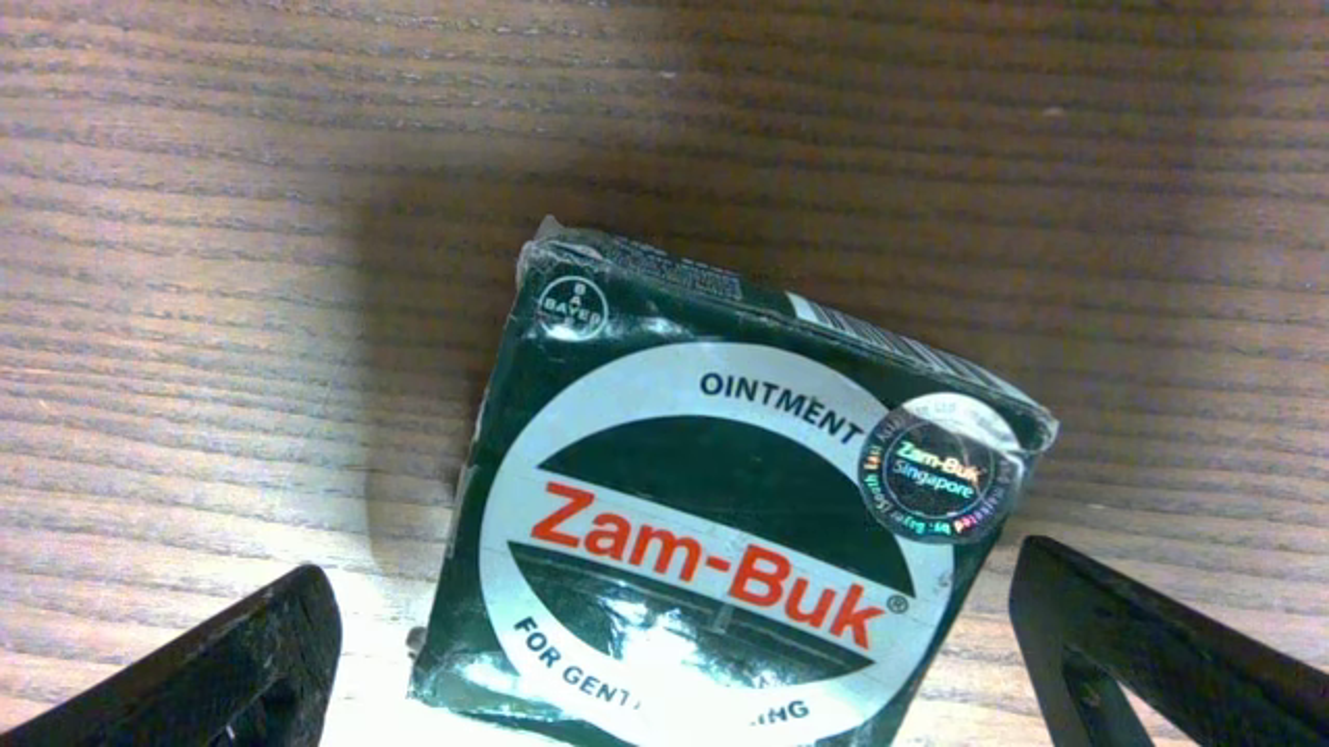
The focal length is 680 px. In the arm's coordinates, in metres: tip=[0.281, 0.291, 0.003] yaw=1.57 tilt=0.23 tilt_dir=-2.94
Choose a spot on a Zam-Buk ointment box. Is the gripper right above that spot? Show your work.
Zam-Buk ointment box: pixel (725, 517)
Where the gripper would land: (657, 617)
Error right in the image ≈ 0.009 m
Error up in the image ≈ 0.018 m
Image right, in the arm's axes = (cos(yaw), sin(yaw)) = (cos(1.57), sin(1.57)) = (0.001, 1.000)
Image up, in the arm's axes = (-sin(yaw), cos(yaw)) = (-1.000, 0.001)
Move = error right × image right + error up × image up = 0.009 × (0.001, 1.000) + 0.018 × (-1.000, 0.001) = (-0.018, 0.009) m
New position = tip + move = (0.281, 0.291) + (-0.018, 0.009) = (0.263, 0.300) m
Length of the move = √((-0.018)² + 0.009²) = 0.02012 m
Lined up (within 0.02 m)? 0.02012 ≥ 0.02, so no
